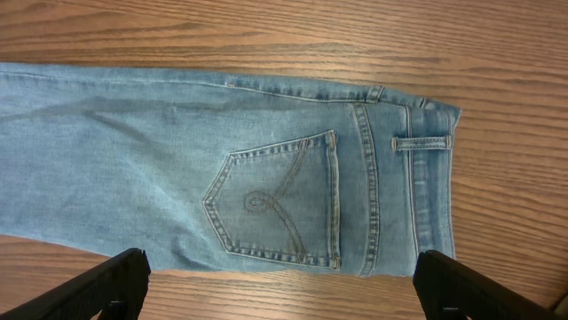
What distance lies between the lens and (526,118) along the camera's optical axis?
0.953 feet

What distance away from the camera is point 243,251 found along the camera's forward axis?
1.108ft

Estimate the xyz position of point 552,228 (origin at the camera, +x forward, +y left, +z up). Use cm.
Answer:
(30.1, -28.6, -7.3)

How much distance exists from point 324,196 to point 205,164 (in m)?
0.14

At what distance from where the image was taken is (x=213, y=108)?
0.33 m

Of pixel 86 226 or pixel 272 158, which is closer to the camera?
pixel 272 158

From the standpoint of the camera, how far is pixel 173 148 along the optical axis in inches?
13.19

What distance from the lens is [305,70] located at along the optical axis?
311 millimetres

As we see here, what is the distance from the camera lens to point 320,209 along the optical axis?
0.32 meters

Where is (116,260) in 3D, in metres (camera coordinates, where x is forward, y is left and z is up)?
(0.081, 0.046, -0.028)

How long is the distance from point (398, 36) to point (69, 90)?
38.4cm

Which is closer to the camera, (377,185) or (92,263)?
(377,185)

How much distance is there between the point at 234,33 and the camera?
0.31 meters

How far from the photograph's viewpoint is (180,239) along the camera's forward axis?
0.34 m

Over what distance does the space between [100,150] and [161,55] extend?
135 mm

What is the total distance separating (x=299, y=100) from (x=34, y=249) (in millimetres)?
405

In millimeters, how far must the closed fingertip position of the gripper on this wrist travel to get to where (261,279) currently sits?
280

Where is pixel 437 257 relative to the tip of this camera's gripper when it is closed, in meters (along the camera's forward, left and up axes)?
(-0.011, -0.046, 0.006)

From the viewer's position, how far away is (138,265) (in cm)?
8.9

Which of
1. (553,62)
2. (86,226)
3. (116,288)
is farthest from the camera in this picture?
(86,226)

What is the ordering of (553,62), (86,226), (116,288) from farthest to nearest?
(86,226)
(553,62)
(116,288)

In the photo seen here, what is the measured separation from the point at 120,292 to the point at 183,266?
0.30 m

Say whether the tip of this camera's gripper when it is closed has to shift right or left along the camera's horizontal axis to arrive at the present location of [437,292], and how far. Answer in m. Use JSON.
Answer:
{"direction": "right", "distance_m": 0.046}

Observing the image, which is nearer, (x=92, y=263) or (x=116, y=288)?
(x=116, y=288)

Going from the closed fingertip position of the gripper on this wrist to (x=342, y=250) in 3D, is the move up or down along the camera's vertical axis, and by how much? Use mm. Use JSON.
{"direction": "down", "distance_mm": 69}

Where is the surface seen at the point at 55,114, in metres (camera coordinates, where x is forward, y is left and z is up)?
(0.352, 0.279, 0.055)

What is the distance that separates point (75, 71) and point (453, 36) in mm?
423
